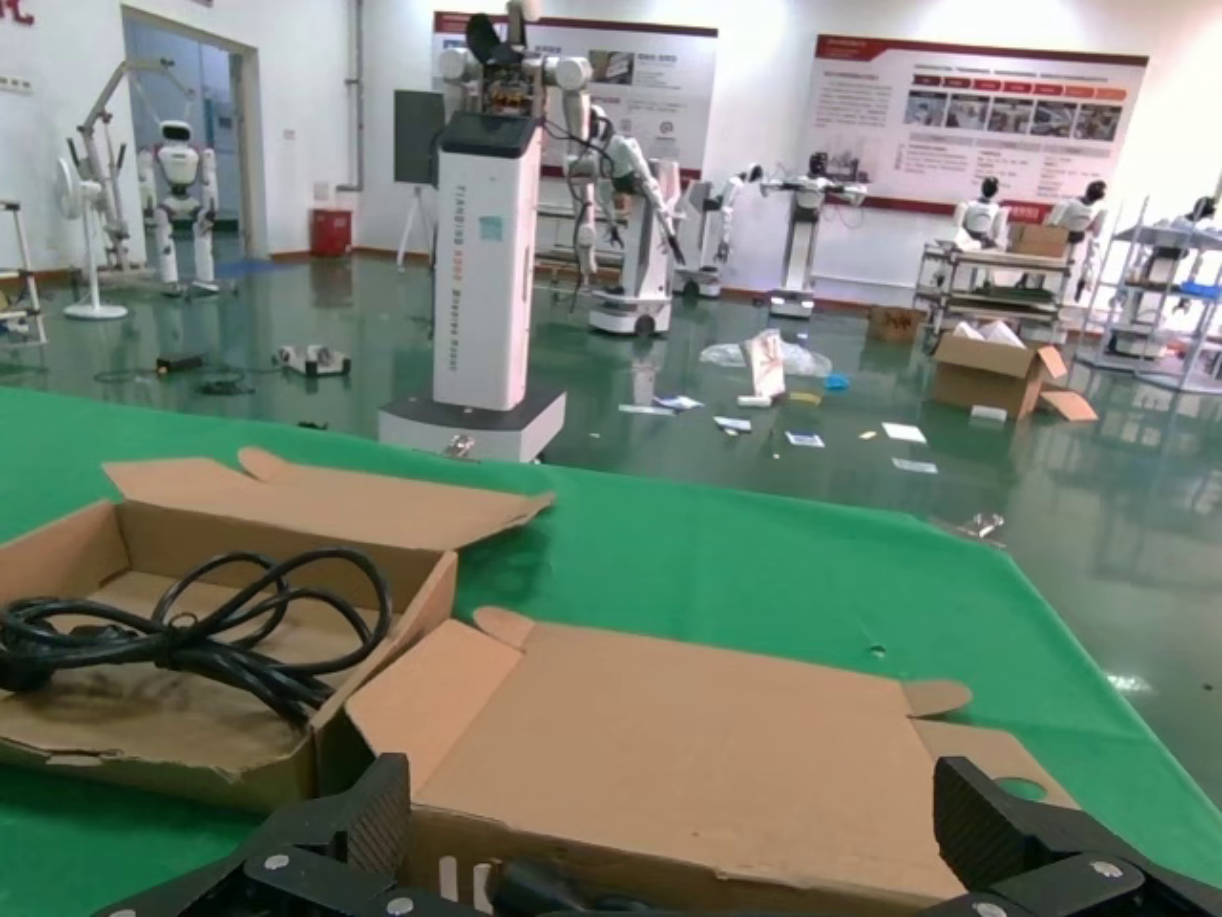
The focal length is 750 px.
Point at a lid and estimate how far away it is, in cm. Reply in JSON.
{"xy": [319, 501], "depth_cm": 61.8}
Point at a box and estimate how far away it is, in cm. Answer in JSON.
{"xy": [146, 726], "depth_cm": 38.1}
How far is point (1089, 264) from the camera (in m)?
6.052
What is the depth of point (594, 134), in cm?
290.3
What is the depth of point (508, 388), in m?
2.631
